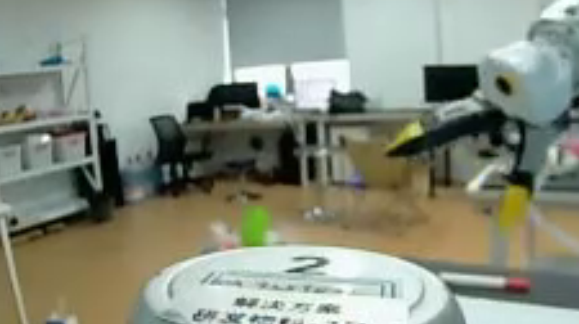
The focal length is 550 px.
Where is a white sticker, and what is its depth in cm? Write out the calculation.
Pixel: (279, 307)
Endpoints: (176, 307), (407, 307)
Span in the image = 407 - 176 = 231 px
Actual span ~ 3.2 cm
Distance = focal length * actual span / span in the image = 550 * 3.2 / 231 = 7.6 cm
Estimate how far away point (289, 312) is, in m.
0.072
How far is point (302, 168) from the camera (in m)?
5.284
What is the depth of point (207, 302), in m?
0.076
